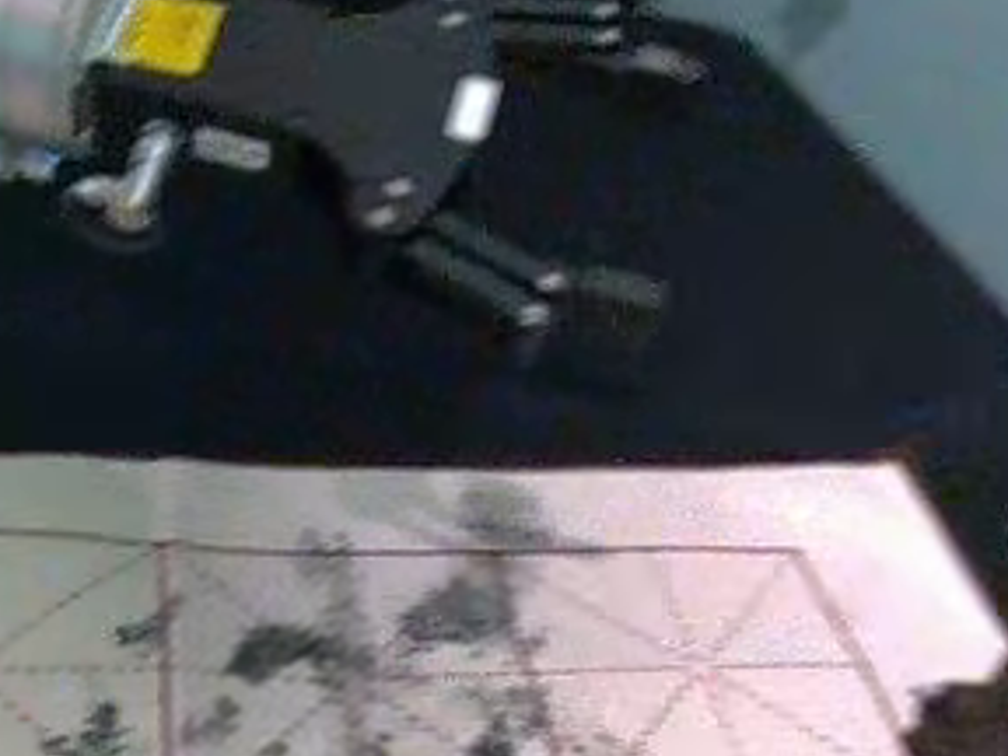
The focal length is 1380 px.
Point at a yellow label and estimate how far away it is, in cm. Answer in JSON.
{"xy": [176, 29], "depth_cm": 33.9}
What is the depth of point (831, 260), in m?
0.59
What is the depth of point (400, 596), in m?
0.40
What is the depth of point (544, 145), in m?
0.64
